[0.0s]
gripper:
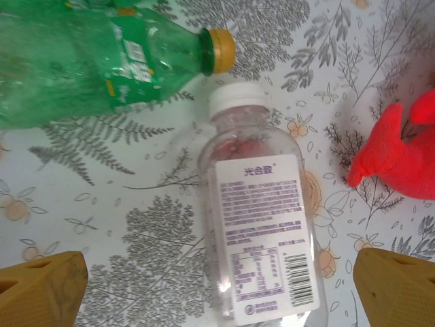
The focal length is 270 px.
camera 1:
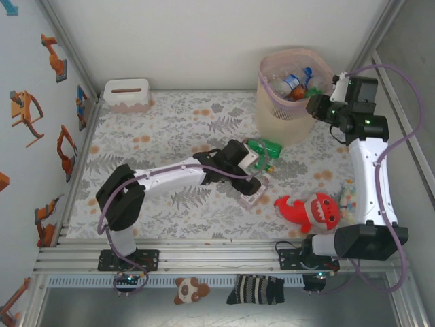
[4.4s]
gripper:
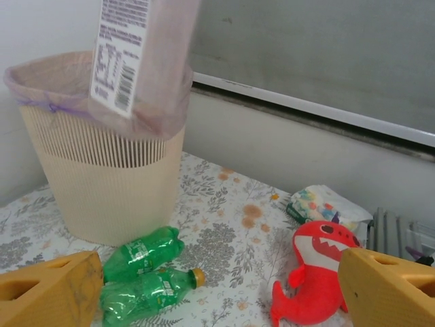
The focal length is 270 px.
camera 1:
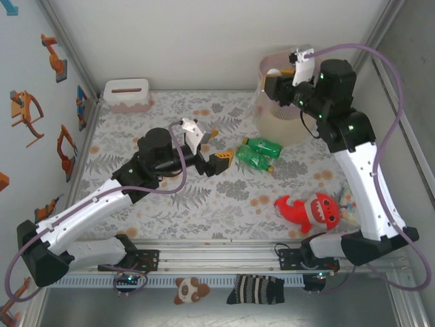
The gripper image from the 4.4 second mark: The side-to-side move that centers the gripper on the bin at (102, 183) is 17.4 cm to the left.
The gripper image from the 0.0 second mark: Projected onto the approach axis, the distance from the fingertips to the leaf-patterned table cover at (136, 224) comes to 7.8 cm.
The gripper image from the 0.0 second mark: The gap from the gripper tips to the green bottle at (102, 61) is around 12.1 cm.
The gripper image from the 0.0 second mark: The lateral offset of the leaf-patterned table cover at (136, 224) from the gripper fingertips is 5.7 cm to the left.
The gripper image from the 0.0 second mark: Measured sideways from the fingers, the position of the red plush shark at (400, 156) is 12.7 cm to the right.
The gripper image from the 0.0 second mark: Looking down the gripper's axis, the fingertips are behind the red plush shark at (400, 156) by 10.1 cm.
